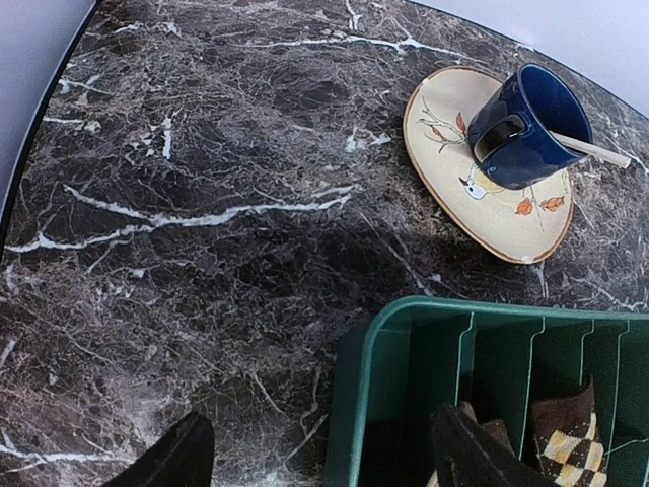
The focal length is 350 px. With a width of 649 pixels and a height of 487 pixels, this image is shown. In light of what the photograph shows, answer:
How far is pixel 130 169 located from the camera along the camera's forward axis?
236 millimetres

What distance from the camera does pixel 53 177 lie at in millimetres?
221

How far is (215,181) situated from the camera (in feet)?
0.811

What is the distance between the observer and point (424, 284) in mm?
258

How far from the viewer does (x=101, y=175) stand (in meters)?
0.231

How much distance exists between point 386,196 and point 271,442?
20.3cm

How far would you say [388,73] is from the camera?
1.011 ft

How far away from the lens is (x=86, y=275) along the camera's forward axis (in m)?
0.211

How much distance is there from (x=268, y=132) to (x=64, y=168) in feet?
0.564

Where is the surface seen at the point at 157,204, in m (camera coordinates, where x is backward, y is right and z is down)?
(-0.234, -0.115, -0.029)

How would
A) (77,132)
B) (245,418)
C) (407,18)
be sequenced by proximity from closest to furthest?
1. (245,418)
2. (77,132)
3. (407,18)

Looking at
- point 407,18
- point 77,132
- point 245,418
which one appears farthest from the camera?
point 407,18

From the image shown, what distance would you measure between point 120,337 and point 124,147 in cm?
14.5

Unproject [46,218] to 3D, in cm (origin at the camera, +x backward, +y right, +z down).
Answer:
(-21.3, -20.9, -2.0)

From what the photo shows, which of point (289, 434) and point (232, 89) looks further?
point (232, 89)

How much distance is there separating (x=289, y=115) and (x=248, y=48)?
87mm

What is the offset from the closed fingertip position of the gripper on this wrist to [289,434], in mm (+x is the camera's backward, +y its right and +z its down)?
(-119, -21, 75)

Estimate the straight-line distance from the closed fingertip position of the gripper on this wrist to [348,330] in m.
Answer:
0.131

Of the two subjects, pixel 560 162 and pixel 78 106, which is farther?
pixel 78 106

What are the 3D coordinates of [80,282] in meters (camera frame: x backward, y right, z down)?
(-0.209, -0.168, 0.027)

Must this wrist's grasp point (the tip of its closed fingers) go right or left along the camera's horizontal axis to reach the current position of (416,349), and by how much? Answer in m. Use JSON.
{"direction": "right", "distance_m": 0.067}

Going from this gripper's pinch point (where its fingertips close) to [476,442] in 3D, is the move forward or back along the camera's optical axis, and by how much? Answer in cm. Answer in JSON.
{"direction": "back", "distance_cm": 2.5}

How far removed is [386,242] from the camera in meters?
0.261

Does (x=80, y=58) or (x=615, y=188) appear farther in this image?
(x=615, y=188)

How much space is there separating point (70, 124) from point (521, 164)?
1.241 ft

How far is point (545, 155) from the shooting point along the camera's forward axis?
0.716 ft

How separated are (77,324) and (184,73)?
0.729ft
